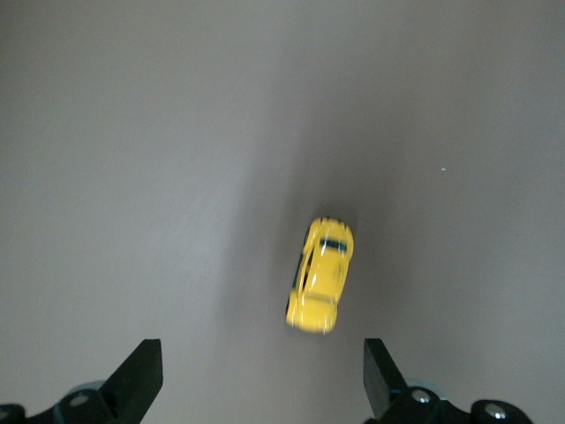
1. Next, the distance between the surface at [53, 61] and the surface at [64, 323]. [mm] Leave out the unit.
231
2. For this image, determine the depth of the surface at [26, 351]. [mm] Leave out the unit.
304
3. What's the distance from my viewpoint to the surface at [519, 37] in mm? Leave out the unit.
327
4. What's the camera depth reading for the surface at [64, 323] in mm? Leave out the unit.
305
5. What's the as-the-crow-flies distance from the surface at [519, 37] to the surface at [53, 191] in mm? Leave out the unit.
457
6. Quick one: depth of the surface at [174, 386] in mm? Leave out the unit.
316
